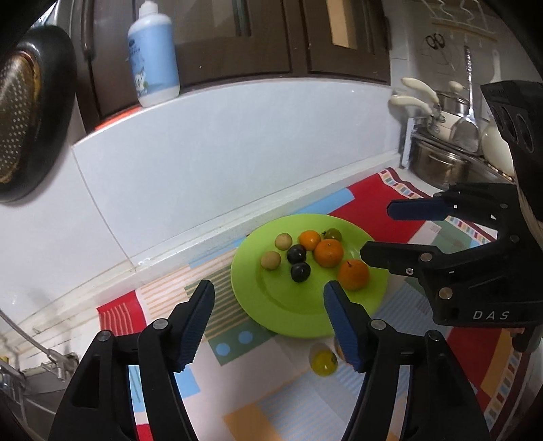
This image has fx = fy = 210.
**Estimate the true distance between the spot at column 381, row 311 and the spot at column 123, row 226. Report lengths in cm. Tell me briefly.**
Roughly 36.1 centimeters.

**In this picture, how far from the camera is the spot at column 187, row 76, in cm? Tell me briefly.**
Approximately 23.1 centimeters.

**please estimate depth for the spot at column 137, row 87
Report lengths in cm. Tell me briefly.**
Close to 17.3 centimeters.

